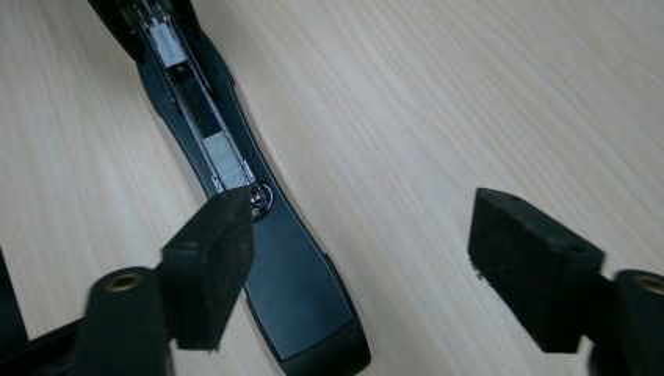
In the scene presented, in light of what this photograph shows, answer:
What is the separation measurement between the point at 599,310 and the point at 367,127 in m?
0.18

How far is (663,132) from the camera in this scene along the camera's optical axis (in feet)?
0.79

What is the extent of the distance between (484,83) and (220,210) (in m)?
0.23

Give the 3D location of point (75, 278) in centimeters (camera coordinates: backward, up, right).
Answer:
(-19.1, -5.1, -14.5)

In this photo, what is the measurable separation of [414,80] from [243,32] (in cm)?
12.9

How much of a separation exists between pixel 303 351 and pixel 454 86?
198 millimetres

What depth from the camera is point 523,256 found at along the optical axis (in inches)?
3.02

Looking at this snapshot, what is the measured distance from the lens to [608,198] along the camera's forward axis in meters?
0.22

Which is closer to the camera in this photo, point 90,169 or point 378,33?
point 90,169

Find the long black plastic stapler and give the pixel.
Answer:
(259, 235)

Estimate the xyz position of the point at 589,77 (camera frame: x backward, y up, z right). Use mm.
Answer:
(-251, 82, 192)

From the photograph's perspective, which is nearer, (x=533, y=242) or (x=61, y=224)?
(x=533, y=242)

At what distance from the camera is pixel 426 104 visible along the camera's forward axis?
23.7 centimetres

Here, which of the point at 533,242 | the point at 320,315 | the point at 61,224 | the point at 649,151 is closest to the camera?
the point at 533,242

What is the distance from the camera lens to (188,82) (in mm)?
195

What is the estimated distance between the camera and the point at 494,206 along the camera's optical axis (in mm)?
88

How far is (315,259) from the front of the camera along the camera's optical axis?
0.603ft

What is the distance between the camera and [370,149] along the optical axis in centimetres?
22.4
